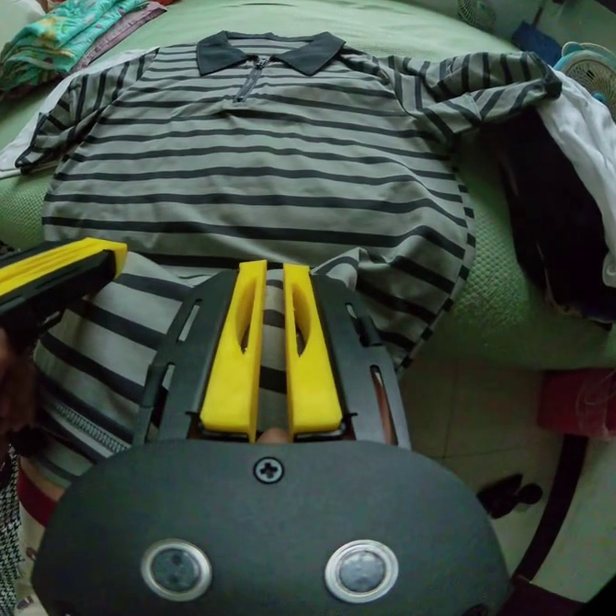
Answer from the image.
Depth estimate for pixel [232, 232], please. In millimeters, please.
232 millimeters or so.
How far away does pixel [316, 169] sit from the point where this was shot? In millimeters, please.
Estimated at 245 millimeters.
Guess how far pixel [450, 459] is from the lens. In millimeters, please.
659 millimeters.
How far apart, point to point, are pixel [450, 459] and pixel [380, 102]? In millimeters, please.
Somewhere around 899 millimeters.
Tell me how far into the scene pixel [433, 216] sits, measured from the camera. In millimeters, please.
Pixel [433, 216] sits about 215 millimeters away.
